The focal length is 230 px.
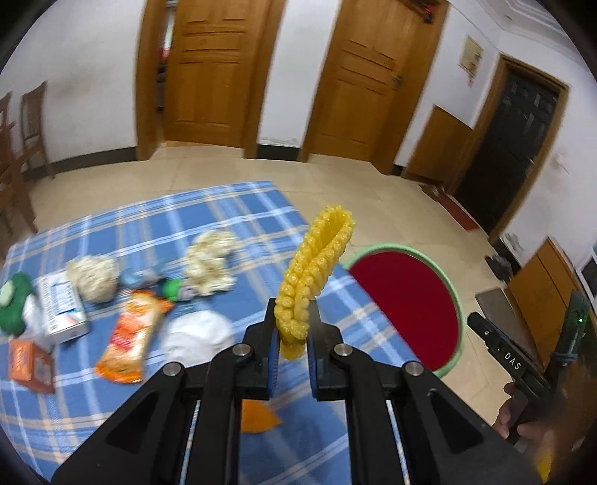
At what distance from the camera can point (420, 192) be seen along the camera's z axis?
2030mm

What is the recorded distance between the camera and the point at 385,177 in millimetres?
2033

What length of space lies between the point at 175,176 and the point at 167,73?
1000 mm

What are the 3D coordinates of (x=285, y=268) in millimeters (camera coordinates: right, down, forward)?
(-13, 26, 277)

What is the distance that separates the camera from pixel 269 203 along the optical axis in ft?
1.20

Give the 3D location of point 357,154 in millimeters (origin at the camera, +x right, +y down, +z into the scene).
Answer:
(625, -936, 2130)

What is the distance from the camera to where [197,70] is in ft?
4.25

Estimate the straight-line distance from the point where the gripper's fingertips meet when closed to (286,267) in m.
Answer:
0.15

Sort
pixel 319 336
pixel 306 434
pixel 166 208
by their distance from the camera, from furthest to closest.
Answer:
pixel 166 208, pixel 306 434, pixel 319 336

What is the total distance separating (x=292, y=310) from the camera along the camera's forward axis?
0.10 m

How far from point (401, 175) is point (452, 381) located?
6.635 ft

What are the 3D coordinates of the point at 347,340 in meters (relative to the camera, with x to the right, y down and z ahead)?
(0.055, 0.098, 0.223)

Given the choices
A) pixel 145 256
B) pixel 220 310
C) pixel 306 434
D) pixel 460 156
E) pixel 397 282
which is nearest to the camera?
pixel 306 434

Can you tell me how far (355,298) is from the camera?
0.870 ft

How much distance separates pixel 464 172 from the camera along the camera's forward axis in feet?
6.80

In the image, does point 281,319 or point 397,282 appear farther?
point 397,282

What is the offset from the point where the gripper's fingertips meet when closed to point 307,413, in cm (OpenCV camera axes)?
(1.0, 11.2, 3.3)

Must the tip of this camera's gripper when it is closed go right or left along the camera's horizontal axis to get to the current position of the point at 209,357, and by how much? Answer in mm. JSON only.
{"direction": "left", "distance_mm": 67}

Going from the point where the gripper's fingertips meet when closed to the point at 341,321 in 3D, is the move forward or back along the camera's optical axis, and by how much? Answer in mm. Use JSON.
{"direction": "forward", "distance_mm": 109}

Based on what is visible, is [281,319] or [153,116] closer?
[281,319]

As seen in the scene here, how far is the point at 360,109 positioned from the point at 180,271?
2128mm

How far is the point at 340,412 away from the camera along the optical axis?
0.547 feet

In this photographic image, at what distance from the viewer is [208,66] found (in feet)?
4.22

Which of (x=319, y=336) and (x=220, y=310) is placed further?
(x=220, y=310)

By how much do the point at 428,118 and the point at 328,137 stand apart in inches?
40.50

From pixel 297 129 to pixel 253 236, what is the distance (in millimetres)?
1589

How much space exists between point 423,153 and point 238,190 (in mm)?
2304
